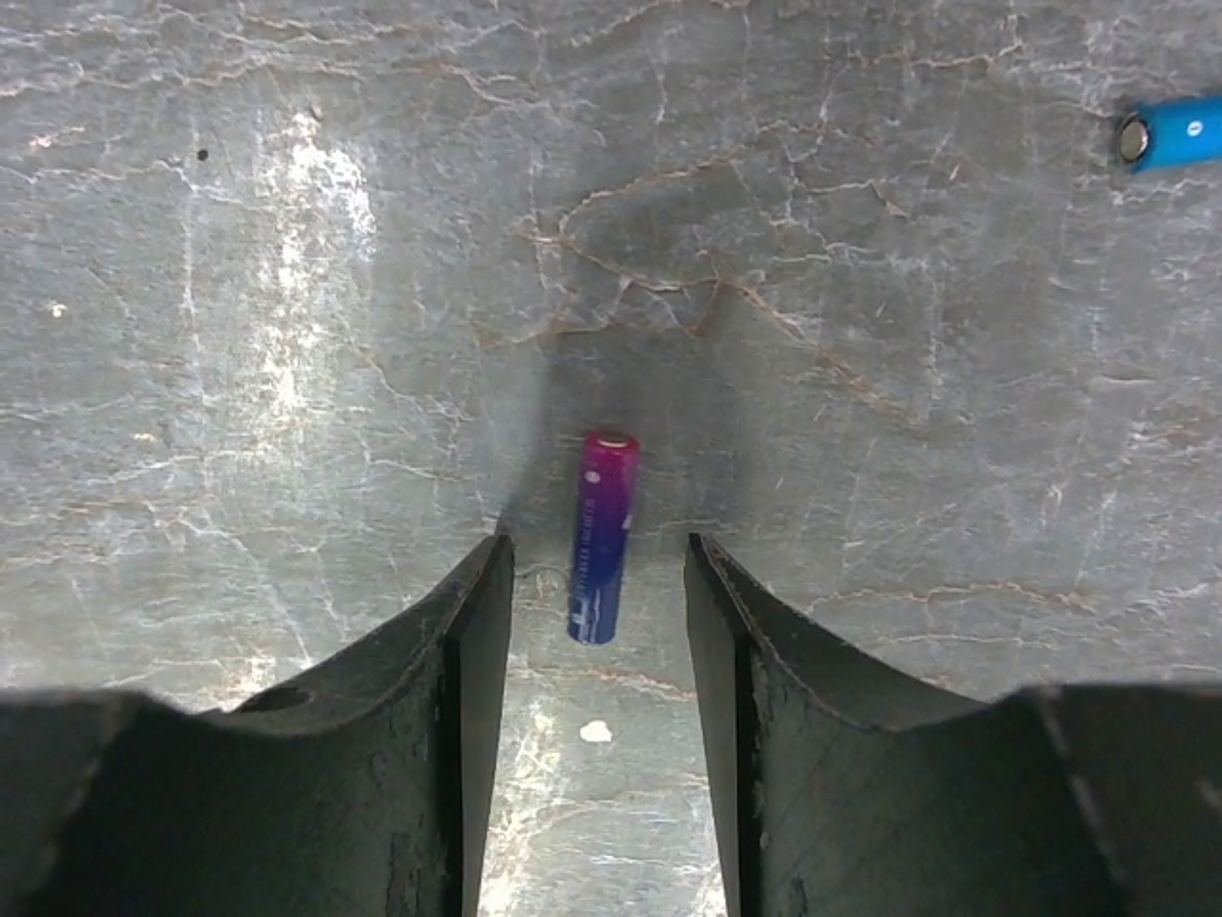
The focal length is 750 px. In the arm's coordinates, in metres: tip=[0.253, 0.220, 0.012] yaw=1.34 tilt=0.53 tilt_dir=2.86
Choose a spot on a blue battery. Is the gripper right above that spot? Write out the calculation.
Blue battery: at (1165, 134)
Going straight down, the gripper lands at: (596, 551)
Error right in the image ≈ 0.093 m
Error up in the image ≈ 0.077 m
Image right, in the arm's axes = (cos(yaw), sin(yaw)) = (cos(1.34), sin(1.34)) = (0.229, 0.973)
Image up, in the arm's axes = (-sin(yaw), cos(yaw)) = (-0.973, 0.229)
Move = error right * image right + error up * image up = 0.093 * (0.229, 0.973) + 0.077 * (-0.973, 0.229) = (-0.054, 0.108) m
Goal = tip + move = (0.253, 0.220) + (-0.054, 0.108) = (0.199, 0.328) m
Length of the move = sqrt((-0.054)^2 + 0.108^2) = 0.121 m
Lined up (within 0.02 m)? 0.121 >= 0.02, so no
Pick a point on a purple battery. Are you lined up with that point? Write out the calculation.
Purple battery: at (613, 457)
Going straight down, the gripper lands at: (596, 551)
Error right in the image ≈ 0.003 m
Error up in the image ≈ 0.020 m
Image right, in the arm's axes = (cos(yaw), sin(yaw)) = (cos(1.34), sin(1.34)) = (0.229, 0.973)
Image up, in the arm's axes = (-sin(yaw), cos(yaw)) = (-0.973, 0.229)
Move = error right * image right + error up * image up = 0.003 * (0.229, 0.973) + 0.020 * (-0.973, 0.229) = (-0.019, 0.007) m
Goal = tip + move = (0.253, 0.220) + (-0.019, 0.007) = (0.234, 0.227) m
Length of the move = sqrt((-0.019)^2 + 0.007^2) = 0.02025 m
Lined up (within 0.02 m)? 0.02025 >= 0.02, so no
